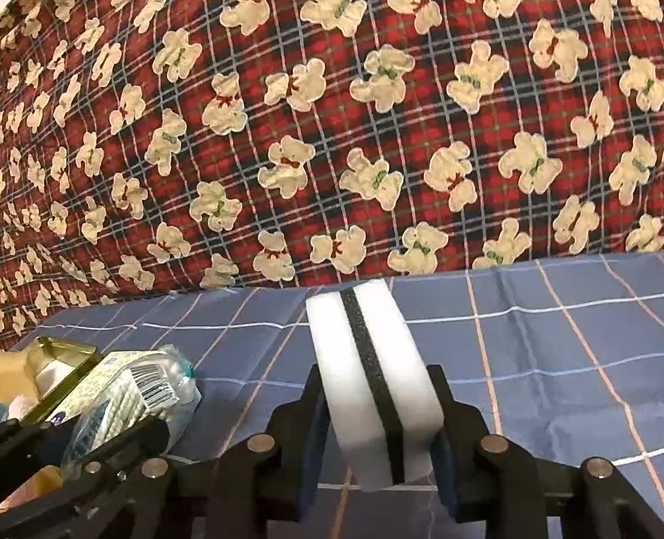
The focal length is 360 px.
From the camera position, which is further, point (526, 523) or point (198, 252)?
point (198, 252)

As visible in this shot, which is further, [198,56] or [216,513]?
[198,56]

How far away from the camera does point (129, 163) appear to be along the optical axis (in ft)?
1.403

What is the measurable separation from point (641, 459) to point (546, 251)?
0.306m

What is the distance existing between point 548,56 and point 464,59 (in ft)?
0.321

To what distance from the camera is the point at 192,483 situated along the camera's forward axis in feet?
0.222

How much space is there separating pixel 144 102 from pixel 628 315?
1.969ft

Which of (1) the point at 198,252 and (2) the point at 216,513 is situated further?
(1) the point at 198,252

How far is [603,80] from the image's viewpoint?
27.6 cm

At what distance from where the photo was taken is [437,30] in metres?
0.312

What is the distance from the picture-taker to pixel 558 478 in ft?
0.193

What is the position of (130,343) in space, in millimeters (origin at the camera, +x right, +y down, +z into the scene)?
(-264, 92, 405)

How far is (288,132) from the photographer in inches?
15.18

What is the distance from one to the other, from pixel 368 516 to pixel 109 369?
0.224 meters

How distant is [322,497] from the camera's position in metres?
0.172

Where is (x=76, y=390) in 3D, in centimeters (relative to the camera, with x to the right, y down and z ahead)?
(-21.0, 9.3, 22.3)

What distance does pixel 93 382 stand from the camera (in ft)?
0.745

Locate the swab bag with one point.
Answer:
[142, 395]
